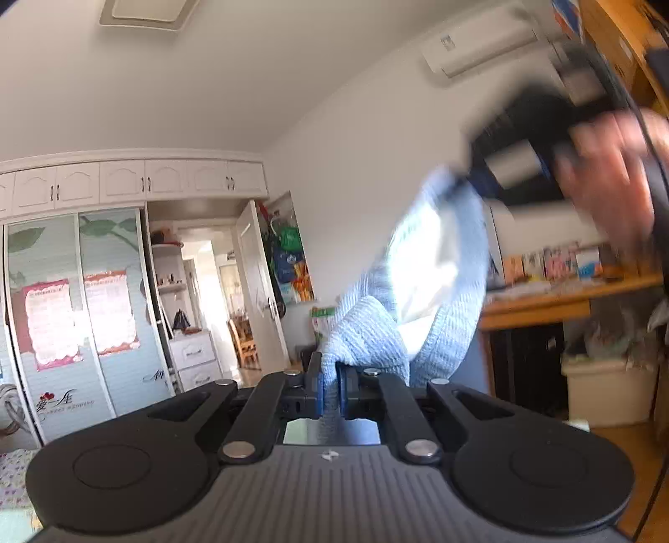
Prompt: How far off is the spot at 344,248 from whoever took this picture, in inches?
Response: 95in

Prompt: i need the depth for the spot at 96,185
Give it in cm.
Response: 190cm

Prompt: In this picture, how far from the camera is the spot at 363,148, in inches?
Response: 83in

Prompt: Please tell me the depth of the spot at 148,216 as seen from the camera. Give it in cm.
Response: 244cm

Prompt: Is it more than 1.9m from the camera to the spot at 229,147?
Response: Yes

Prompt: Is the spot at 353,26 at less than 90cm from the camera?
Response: No

